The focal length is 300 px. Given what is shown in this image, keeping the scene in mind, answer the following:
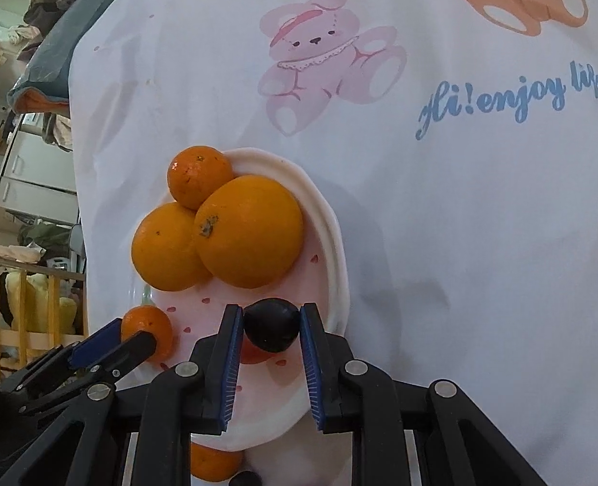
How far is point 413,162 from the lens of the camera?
0.429 ft

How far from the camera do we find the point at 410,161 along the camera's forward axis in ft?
0.433

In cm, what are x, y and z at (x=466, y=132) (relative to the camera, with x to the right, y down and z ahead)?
(7.8, -5.0, 11.4)

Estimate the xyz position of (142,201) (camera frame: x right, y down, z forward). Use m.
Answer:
(-0.154, -0.041, 0.261)

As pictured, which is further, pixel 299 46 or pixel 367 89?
pixel 299 46

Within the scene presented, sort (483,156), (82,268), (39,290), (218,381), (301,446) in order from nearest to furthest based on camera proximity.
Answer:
(218,381) → (483,156) → (301,446) → (39,290) → (82,268)

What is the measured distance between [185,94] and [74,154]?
0.218m

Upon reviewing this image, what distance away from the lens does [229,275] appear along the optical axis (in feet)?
0.491

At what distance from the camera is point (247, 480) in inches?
5.74

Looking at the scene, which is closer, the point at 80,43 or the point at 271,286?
the point at 271,286

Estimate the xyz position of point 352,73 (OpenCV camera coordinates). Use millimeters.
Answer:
(36, -105, 161)

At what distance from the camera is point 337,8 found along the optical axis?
17.4cm

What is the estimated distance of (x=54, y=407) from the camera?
10.1cm

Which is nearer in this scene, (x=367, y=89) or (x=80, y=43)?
(x=367, y=89)

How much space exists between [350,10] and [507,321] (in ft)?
0.716

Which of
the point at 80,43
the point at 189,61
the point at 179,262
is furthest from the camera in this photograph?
the point at 80,43

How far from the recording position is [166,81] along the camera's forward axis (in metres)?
0.281

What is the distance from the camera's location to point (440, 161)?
121 mm

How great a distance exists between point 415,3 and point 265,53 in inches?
5.06

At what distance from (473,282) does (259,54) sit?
0.228 m

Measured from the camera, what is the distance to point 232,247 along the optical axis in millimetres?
139

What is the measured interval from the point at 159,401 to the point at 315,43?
0.743ft

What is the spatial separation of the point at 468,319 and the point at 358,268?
60 millimetres
